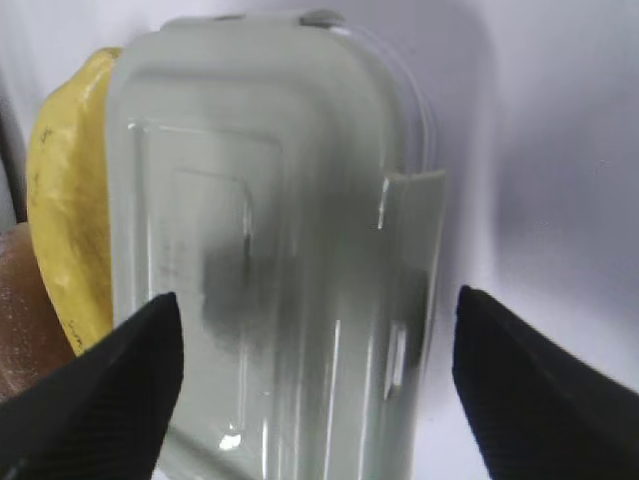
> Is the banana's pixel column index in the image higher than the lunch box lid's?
No
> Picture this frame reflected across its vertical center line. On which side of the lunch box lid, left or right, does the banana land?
Right
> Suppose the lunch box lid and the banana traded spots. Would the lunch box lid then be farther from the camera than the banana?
Yes
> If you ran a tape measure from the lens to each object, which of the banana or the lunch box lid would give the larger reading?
The banana
